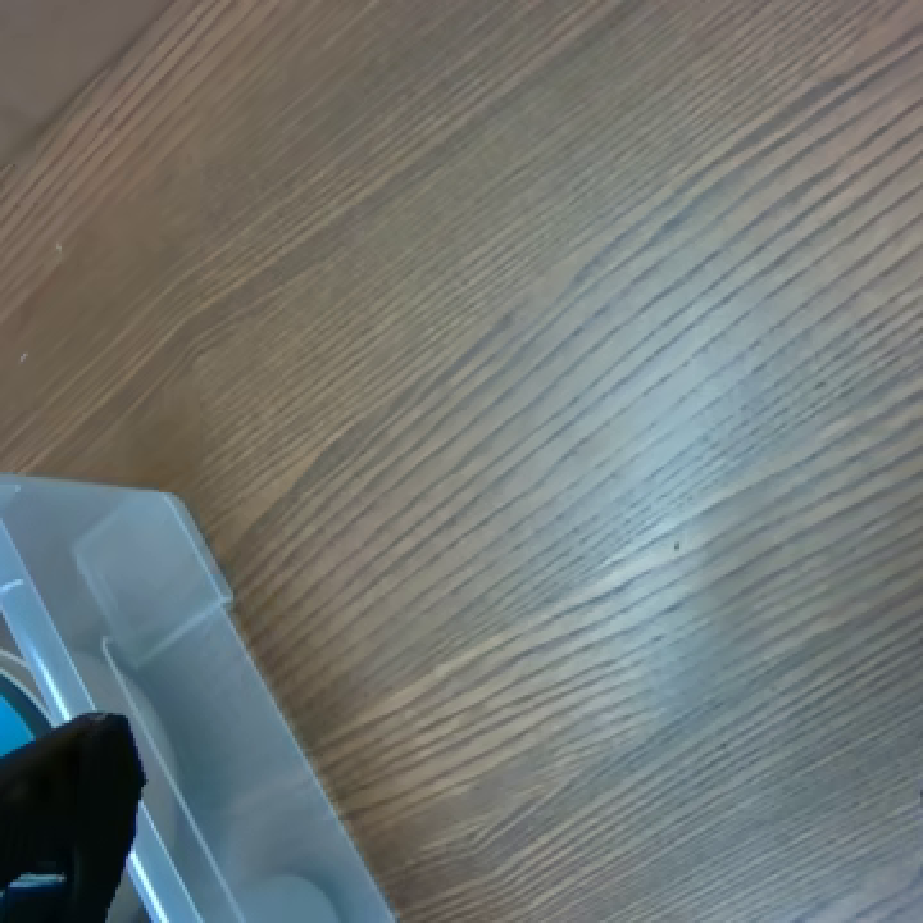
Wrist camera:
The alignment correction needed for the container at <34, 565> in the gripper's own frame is 18.6 centimeters left and 9.6 centimeters down.
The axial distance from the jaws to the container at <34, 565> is 19.5 centimeters.
